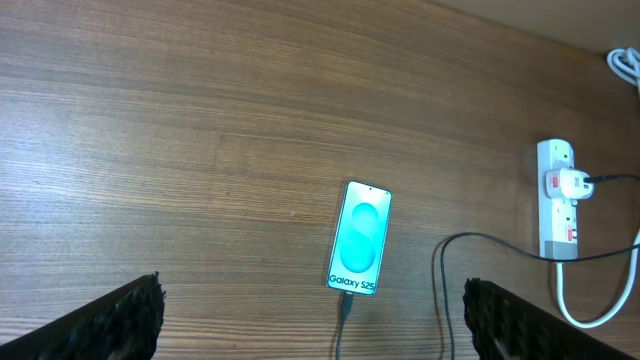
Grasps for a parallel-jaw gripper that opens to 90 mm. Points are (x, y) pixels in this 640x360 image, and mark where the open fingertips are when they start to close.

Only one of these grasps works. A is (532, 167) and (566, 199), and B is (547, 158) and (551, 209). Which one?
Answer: B

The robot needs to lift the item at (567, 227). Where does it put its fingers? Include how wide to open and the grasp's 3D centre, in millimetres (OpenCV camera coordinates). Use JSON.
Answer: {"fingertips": [[577, 213], [578, 161]], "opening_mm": 87, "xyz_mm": [420, 10, 524]}

